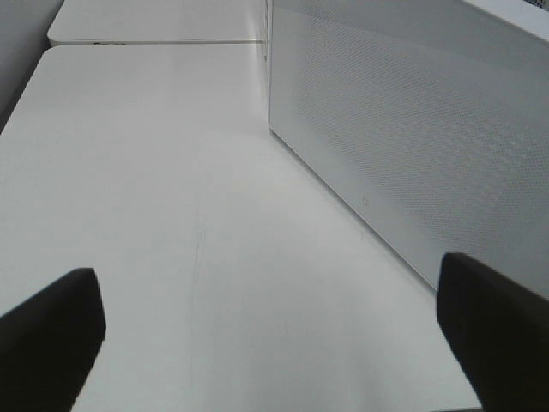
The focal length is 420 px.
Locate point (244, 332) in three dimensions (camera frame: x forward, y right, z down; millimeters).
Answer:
(375, -25, 128)

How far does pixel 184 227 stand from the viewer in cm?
45.2

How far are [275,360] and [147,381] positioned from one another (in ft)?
0.345

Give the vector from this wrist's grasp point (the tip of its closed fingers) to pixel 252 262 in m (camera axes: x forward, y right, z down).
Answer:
(0.303, -0.020, 0.043)

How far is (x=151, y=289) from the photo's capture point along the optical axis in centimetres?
40.2

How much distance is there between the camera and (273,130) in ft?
1.831

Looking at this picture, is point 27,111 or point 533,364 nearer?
point 533,364

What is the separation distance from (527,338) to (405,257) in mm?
346

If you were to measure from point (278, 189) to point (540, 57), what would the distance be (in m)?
0.303

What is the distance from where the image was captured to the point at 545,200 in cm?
26.5

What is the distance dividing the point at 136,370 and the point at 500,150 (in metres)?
0.322

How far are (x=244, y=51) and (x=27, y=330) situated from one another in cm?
65.7

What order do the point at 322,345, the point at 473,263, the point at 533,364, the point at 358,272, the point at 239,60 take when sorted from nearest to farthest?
1. the point at 533,364
2. the point at 473,263
3. the point at 322,345
4. the point at 358,272
5. the point at 239,60

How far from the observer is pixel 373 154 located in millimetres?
391

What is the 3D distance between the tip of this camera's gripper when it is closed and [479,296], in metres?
0.053

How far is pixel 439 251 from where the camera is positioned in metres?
0.369

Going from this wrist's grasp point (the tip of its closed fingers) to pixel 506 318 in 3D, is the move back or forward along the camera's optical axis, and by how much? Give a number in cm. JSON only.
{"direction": "back", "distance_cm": 2.9}

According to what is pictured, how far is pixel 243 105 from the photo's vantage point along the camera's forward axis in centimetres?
59.7

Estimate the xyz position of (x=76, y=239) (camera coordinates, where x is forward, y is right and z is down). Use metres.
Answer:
(0.440, -0.202, 0.053)

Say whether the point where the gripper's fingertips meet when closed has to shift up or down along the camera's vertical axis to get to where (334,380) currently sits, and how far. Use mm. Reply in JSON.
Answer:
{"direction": "down", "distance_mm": 126}

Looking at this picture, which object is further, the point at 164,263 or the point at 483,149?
the point at 164,263

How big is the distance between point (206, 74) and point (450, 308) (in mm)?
589

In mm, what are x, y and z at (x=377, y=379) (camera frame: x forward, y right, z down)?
(350, 86, 158)

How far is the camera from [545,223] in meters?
0.271

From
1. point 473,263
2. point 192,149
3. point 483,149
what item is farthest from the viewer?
point 192,149

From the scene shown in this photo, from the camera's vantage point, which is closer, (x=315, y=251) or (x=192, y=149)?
(x=315, y=251)

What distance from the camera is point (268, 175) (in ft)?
1.659
